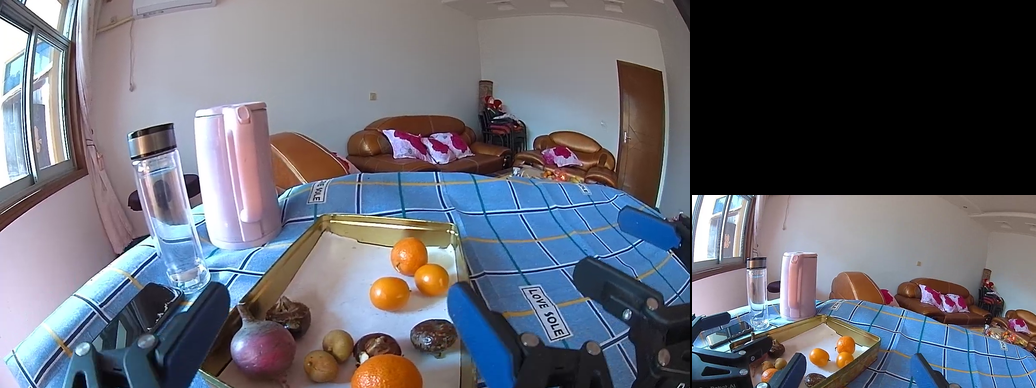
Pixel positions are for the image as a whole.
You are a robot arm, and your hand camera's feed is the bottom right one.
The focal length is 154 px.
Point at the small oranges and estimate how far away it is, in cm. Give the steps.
Position in the image: (819, 356)
Opposite edges: (810, 352), (828, 361)
Size in the image = sqrt((828 - 810)^2 + (361 - 352)^2) = 20 px
Physical size: about 3.9 cm
Distance from the camera = focal length * physical size / size in the image = 154 * 3.9 / 20 = 30.0 cm
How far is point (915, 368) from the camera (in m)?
0.11
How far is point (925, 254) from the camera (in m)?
2.67
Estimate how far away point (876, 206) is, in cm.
219.2
